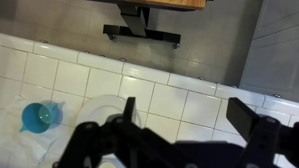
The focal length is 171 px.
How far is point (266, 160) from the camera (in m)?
0.073
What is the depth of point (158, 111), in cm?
57.1
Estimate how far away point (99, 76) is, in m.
0.573
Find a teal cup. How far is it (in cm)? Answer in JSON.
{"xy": [35, 116], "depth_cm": 56.9}
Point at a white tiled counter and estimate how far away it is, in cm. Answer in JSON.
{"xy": [72, 77], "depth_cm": 57.9}
